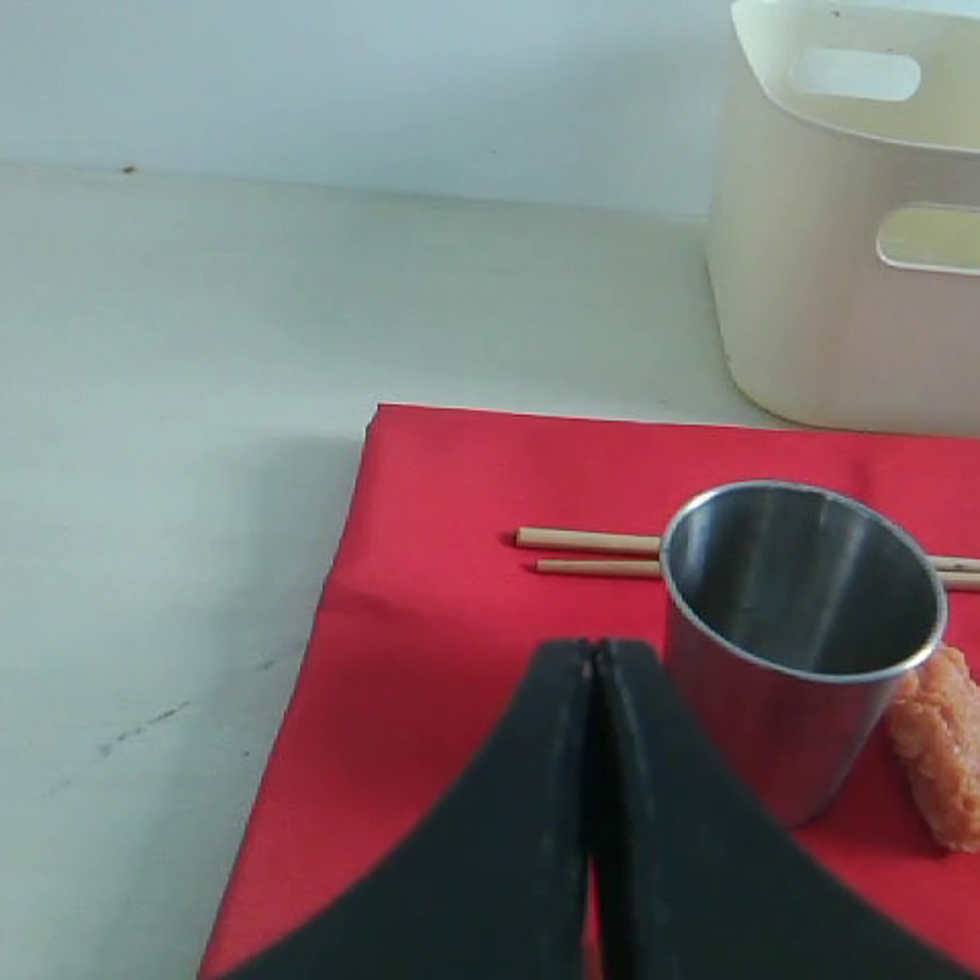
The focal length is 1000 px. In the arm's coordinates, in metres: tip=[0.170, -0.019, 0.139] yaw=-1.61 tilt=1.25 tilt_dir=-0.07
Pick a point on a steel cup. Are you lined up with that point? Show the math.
Steel cup: at (801, 613)
Going straight down, the gripper lands: below the image
Offset right in the image ≈ 0.078 m
Offset up in the image ≈ 0.141 m
Image right, in the arm's axes = (cos(yaw), sin(yaw)) = (cos(-1.61), sin(-1.61)) = (-0.039, -0.999)
Image up, in the arm's axes = (-sin(yaw), cos(yaw)) = (0.999, -0.039)
Move = offset right × image right + offset up × image up = 0.078 × (-0.039, -0.999) + 0.141 × (0.999, -0.039) = (0.138, -0.083) m
Target = tip + move = (0.170, -0.019) + (0.138, -0.083) = (0.308, -0.102) m
Distance to move = √(0.138² + (-0.083)²) = 0.161 m
Lined up (within 0.02 m)? 0.161 ≥ 0.02, so no
